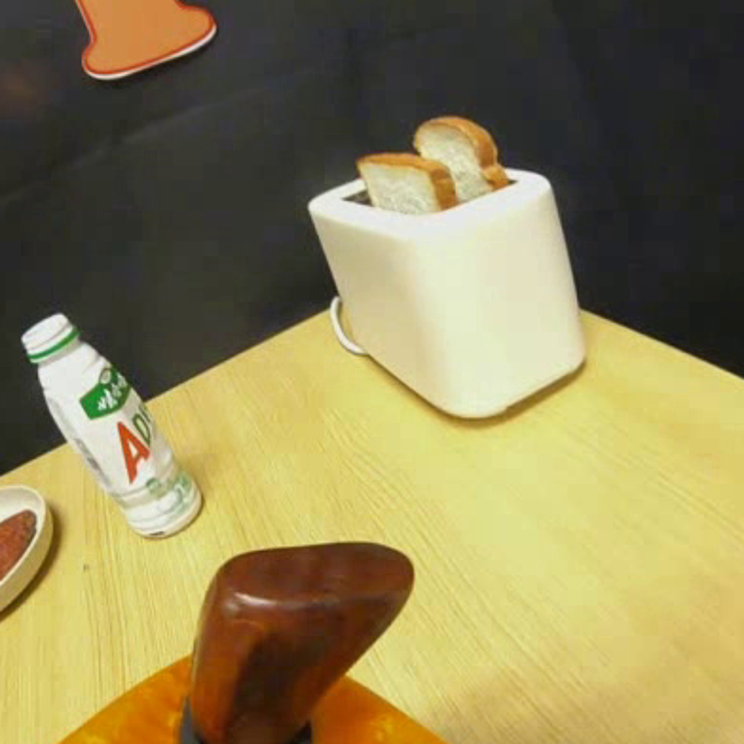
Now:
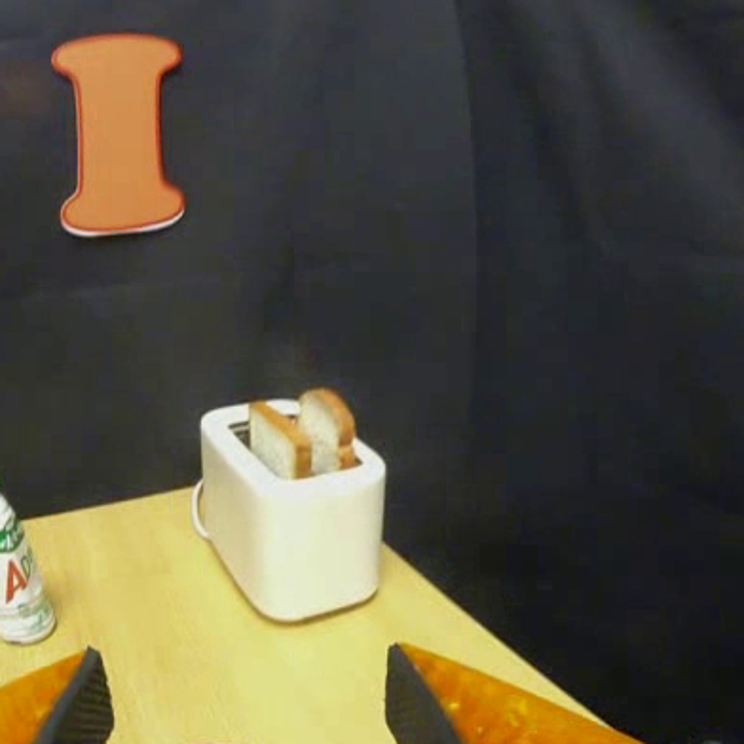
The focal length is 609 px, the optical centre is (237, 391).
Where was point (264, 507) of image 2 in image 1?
[412, 258]
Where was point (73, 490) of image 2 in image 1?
[196, 352]
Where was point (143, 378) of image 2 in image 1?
[237, 206]
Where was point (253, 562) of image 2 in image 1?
[422, 349]
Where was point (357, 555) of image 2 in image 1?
[547, 301]
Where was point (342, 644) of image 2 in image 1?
[565, 432]
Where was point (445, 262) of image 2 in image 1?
[517, 27]
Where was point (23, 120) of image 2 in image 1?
out of view
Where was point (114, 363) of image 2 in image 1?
[200, 205]
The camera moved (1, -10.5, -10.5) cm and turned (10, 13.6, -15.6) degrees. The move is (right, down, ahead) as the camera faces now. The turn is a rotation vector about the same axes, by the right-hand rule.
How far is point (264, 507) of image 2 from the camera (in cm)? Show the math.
Match in image 1: (412, 258)
Lens distortion: too large to triangulate
Estimated depth: about 45.3 cm
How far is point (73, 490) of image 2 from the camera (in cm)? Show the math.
Match in image 1: (196, 352)
Lens distortion: too large to triangulate
Estimated depth: about 81.9 cm
